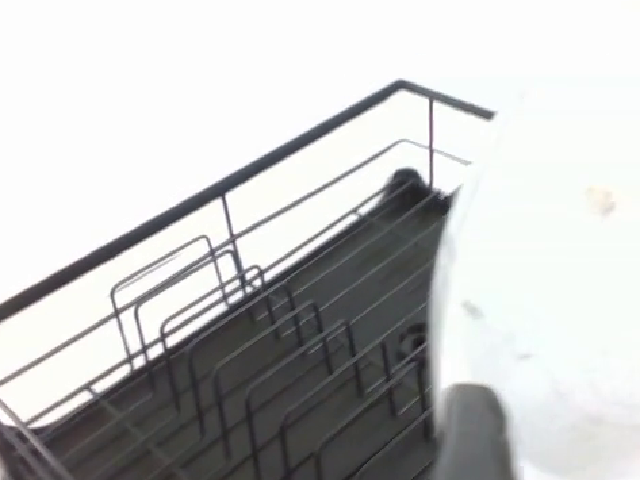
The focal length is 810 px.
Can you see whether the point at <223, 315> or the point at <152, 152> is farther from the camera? point at <223, 315>
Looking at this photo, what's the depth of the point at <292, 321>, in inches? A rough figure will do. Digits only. 27
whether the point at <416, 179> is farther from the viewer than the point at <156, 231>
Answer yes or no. Yes.
